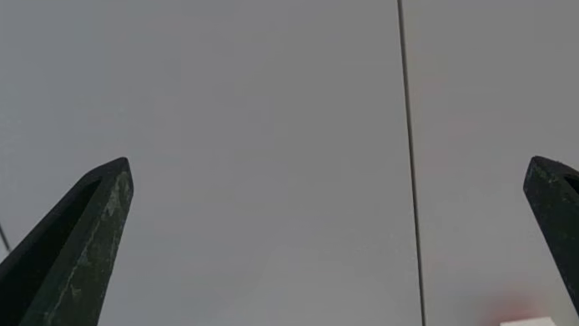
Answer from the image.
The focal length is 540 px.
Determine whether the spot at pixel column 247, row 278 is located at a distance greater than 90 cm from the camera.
Nope
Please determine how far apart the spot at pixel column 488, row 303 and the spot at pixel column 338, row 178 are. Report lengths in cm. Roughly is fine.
23 cm
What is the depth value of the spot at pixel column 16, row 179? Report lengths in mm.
503 mm
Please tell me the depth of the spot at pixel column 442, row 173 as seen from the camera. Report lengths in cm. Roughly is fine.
53 cm
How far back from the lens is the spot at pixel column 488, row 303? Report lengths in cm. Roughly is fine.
59 cm
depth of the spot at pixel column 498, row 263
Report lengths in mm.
568 mm
